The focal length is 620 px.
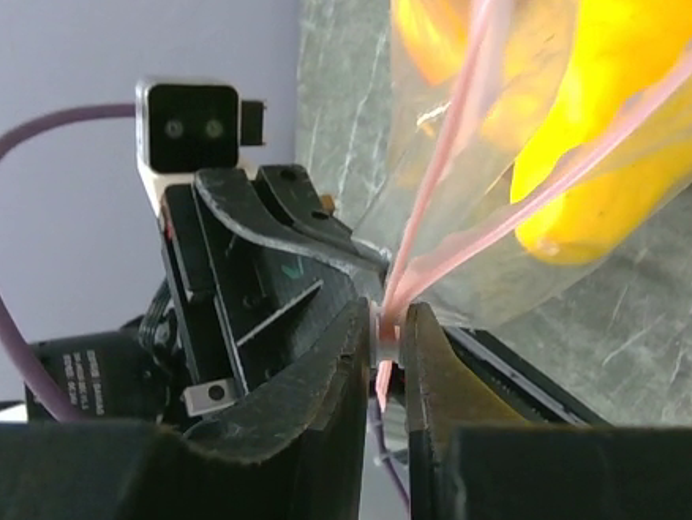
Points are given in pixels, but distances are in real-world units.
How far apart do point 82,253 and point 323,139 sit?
0.918 ft

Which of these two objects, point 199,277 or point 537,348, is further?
point 537,348

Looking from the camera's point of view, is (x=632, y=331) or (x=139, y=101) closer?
(x=139, y=101)

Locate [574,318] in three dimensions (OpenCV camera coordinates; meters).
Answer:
(0.130, 0.033, 0.343)

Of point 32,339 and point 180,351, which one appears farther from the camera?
point 32,339

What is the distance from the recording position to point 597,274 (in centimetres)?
32.1

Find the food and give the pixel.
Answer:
(637, 38)

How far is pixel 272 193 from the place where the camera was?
262 mm

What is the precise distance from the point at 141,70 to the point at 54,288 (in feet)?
0.801

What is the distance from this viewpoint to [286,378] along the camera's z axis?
0.097 meters

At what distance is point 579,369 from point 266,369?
197 mm

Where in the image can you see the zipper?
[651,101]

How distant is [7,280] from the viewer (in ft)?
2.159

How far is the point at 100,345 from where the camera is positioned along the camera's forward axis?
295 millimetres

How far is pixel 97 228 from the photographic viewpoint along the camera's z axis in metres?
0.675

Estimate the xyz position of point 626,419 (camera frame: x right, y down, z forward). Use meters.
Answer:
(0.148, 0.085, 0.317)

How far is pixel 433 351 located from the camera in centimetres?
10.7

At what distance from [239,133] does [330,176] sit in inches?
12.85

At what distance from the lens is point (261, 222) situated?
241 millimetres
